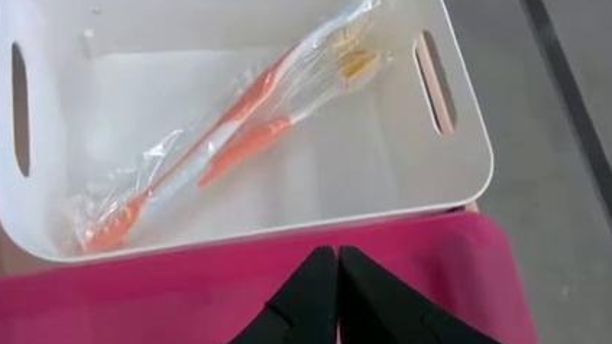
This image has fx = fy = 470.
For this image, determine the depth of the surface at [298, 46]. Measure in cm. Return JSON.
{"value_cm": 23.0}
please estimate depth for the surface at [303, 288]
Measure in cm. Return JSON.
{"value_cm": 8.1}
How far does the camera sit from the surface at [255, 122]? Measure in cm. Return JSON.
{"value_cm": 22.3}
